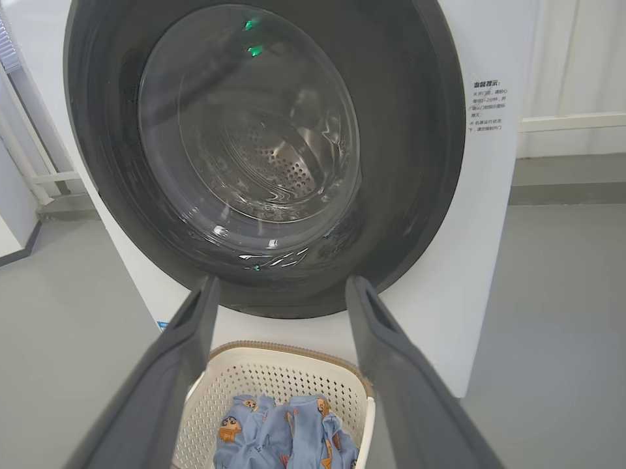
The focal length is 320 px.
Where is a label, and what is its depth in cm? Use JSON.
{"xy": [488, 99], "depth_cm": 27.3}
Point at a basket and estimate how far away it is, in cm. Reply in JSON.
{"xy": [253, 369], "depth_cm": 53.5}
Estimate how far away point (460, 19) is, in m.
0.252
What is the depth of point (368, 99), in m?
0.281
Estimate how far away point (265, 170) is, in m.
0.416
